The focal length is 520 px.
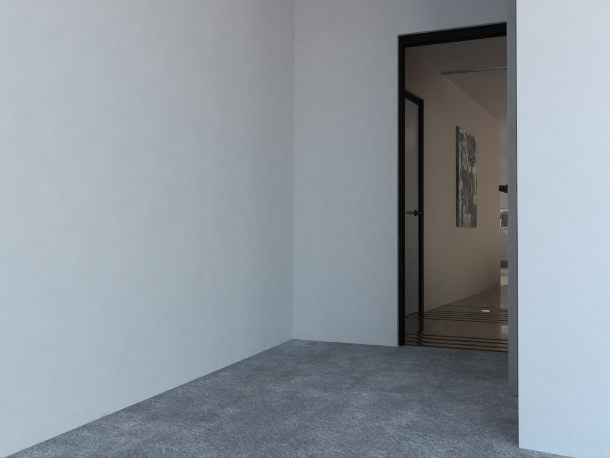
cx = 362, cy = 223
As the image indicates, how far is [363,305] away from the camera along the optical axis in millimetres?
3568

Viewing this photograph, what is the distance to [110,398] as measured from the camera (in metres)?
2.14

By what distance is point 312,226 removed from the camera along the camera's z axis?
3704mm

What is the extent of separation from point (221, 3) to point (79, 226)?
1.56 meters

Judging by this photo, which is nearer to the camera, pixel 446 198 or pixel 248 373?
pixel 248 373

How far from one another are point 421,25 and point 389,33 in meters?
0.22

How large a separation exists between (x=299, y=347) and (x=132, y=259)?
1473 mm

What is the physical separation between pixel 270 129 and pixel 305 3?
3.38 ft

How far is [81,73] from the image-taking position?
6.62 feet

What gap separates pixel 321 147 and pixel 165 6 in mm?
1464

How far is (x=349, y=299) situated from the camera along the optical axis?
11.8 ft

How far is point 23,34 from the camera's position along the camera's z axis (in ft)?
5.88

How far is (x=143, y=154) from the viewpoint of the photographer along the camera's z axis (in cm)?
233

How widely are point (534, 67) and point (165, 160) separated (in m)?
1.67

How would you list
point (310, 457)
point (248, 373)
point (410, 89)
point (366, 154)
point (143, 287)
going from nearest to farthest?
point (310, 457) < point (143, 287) < point (248, 373) < point (366, 154) < point (410, 89)

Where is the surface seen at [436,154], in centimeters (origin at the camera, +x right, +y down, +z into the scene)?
(78, -73, 551)

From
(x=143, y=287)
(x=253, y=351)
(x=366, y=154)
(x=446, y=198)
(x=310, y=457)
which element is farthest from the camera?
(x=446, y=198)

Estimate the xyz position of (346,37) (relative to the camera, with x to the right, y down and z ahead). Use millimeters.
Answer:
(-108, -1300, 3657)

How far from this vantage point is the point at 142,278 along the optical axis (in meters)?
2.32

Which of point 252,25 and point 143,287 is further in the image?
point 252,25

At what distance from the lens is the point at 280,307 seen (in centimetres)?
356

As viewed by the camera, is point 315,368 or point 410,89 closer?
point 315,368

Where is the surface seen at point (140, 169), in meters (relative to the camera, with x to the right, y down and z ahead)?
(-0.98, -0.24, 2.31)
